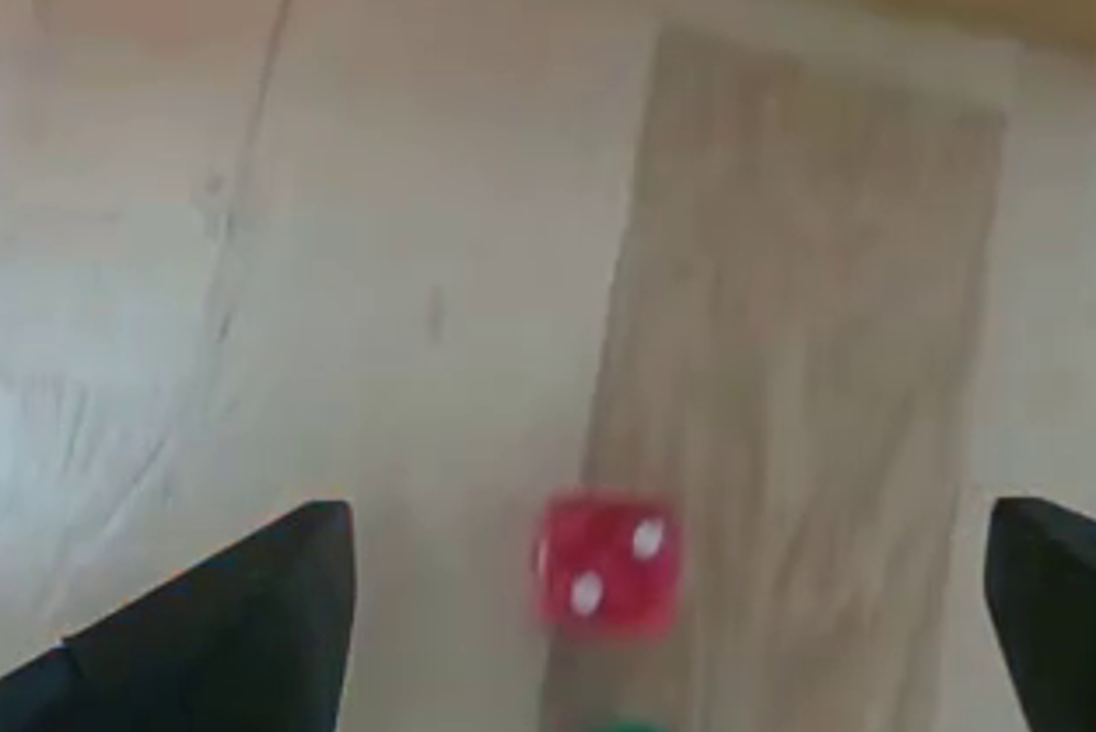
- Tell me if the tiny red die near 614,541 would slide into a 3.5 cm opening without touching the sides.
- Yes
